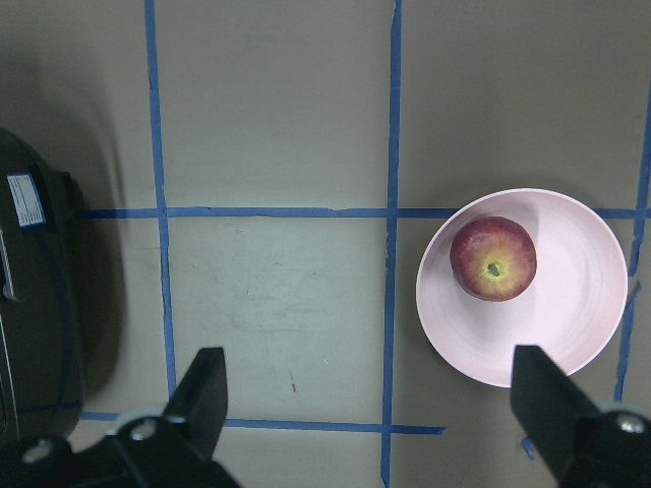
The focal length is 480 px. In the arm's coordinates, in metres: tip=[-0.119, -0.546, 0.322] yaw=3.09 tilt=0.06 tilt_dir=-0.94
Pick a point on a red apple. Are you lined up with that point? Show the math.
Red apple: pixel (493, 259)
Going straight down, the gripper lands at: (365, 228)
Error right in the image: about 0.110 m
Error up in the image: about -0.019 m
Image right, in the arm's axes = (cos(yaw), sin(yaw)) = (cos(3.09), sin(3.09)) = (-0.999, 0.052)
Image up, in the arm's axes = (-sin(yaw), cos(yaw)) = (-0.052, -0.999)
Move = error right * image right + error up * image up = 0.110 * (-0.999, 0.052) + (-0.019) * (-0.052, -0.999) = (-0.109, 0.025) m
New position = tip + move = (-0.119, -0.546) + (-0.109, 0.025) = (-0.228, -0.521) m
Distance to move = sqrt((-0.109)^2 + 0.025^2) = 0.112 m
Lined up (within 0.02 m)? 0.112 >= 0.02, so no
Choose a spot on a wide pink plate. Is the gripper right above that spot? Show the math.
Wide pink plate: pixel (580, 306)
Going straight down, the gripper lands at: (365, 228)
Error right in the image: about 0.213 m
Error up in the image: about -0.080 m
Image right, in the arm's axes = (cos(yaw), sin(yaw)) = (cos(3.09), sin(3.09)) = (-0.999, 0.052)
Image up, in the arm's axes = (-sin(yaw), cos(yaw)) = (-0.052, -0.999)
Move = error right * image right + error up * image up = 0.213 * (-0.999, 0.052) + (-0.080) * (-0.052, -0.999) = (-0.209, 0.091) m
New position = tip + move = (-0.119, -0.546) + (-0.209, 0.091) = (-0.328, -0.455) m
Distance to move = sqrt((-0.209)^2 + 0.091^2) = 0.228 m
Lined up (within 0.02 m)? 0.228 >= 0.02, so no
